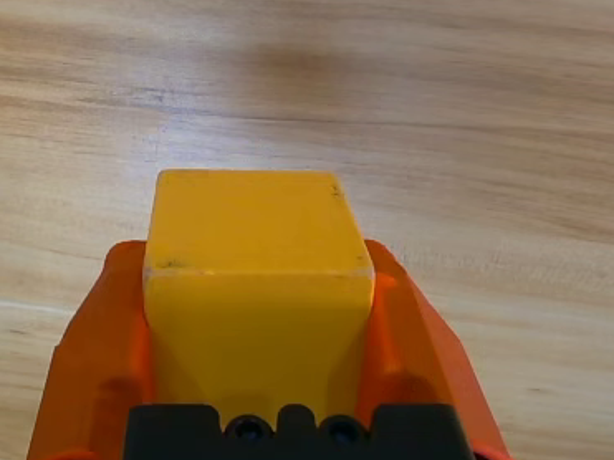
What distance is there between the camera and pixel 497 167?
0.26 metres

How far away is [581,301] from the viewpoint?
11.26 inches

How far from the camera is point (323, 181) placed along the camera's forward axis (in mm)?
141

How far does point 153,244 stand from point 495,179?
181 mm

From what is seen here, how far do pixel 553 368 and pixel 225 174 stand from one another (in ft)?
0.70

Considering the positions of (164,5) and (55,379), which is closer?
(55,379)

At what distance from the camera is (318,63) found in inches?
9.66

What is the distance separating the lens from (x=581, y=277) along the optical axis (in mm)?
282

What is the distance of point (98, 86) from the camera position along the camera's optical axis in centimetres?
24.5

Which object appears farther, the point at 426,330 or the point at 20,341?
the point at 20,341

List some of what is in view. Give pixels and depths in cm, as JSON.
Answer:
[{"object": "yellow cube", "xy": [259, 272], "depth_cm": 11.2}]

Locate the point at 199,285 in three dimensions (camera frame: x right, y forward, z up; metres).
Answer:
(-0.019, 0.110, -0.010)

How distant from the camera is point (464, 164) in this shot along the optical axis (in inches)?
10.32

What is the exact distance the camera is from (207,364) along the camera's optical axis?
11.8 cm

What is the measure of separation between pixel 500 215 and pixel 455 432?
0.20m

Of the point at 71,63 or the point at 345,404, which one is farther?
the point at 71,63

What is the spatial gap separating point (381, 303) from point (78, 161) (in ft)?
0.58

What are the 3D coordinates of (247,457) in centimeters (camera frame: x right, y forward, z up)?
(-0.7, 7.5, -2.6)
